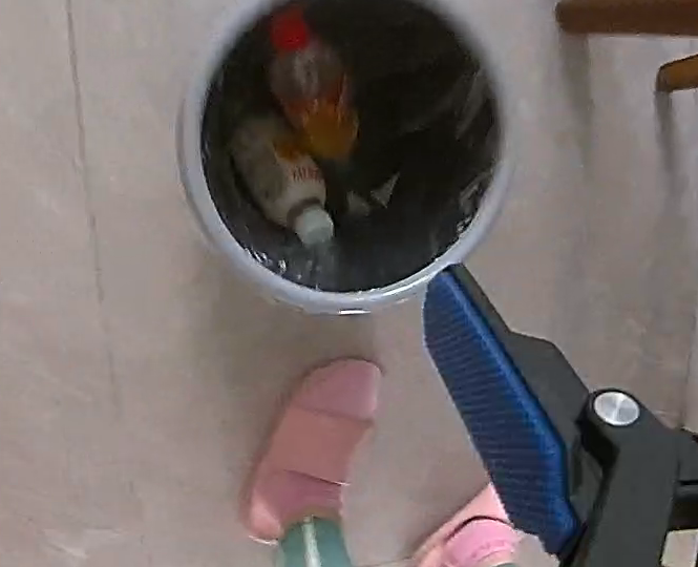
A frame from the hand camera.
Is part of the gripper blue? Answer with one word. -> Yes
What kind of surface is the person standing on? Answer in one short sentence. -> The person is standing on a light greyish-beige floor with thin seam lines.
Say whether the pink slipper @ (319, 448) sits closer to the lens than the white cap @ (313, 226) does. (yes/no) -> no
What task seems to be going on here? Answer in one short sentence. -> Bottles seem to be getting thrown into a trash bin.
